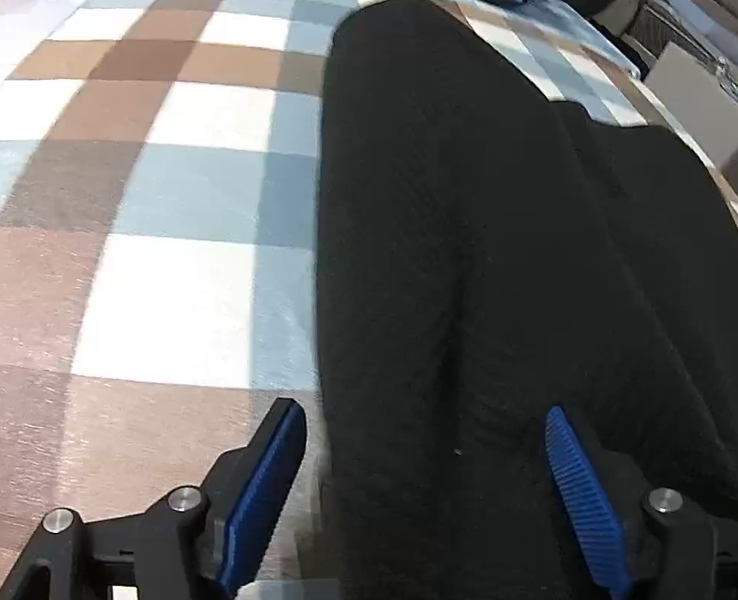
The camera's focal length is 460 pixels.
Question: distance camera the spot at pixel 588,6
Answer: approximately 63.0 in

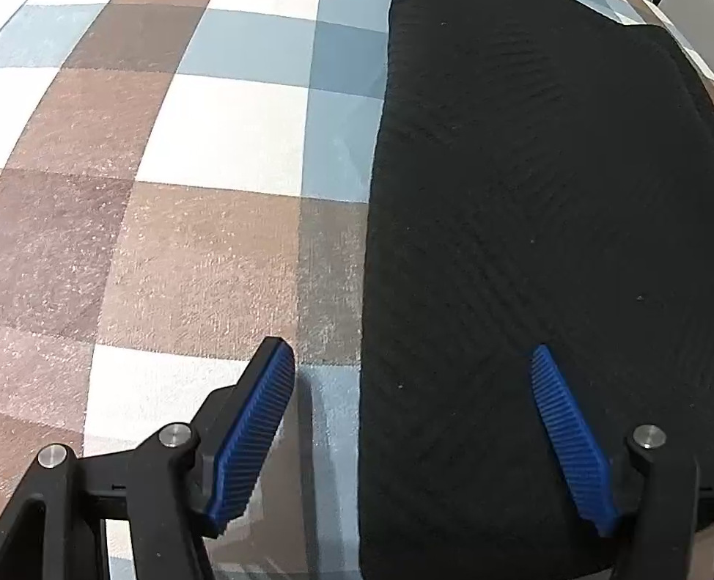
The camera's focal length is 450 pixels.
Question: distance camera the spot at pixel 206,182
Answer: approximately 7.5 in

